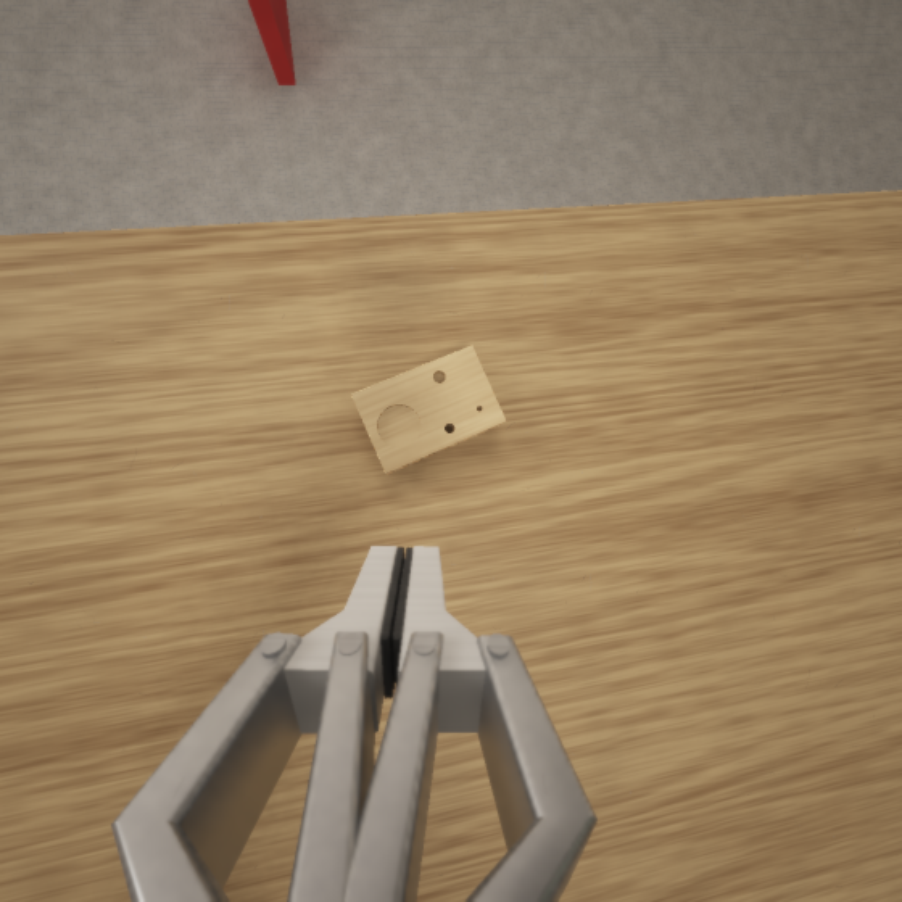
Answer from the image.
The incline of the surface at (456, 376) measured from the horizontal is 0°.
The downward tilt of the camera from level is 83°.
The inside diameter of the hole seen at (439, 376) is 1 cm.
